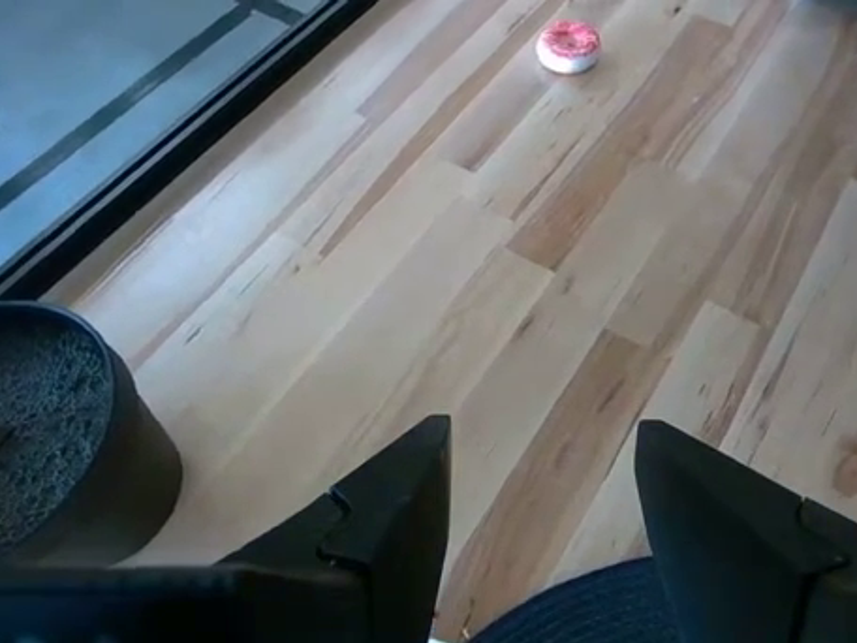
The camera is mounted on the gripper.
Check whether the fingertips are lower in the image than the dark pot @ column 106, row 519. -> no
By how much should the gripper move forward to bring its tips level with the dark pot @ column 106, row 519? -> 123 millimeters
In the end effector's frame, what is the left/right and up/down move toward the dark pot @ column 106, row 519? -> 182 millimeters left, 106 millimeters down
